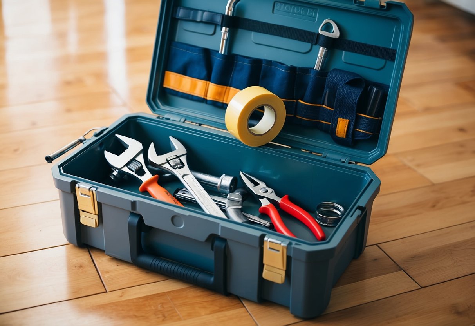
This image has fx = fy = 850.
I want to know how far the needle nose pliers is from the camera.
around 1.203 m

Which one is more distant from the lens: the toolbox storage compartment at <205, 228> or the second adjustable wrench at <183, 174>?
the second adjustable wrench

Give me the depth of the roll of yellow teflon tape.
around 1.177 m

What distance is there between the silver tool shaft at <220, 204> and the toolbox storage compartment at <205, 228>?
around 0.143 m

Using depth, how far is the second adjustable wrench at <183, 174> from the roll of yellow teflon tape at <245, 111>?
around 0.140 m

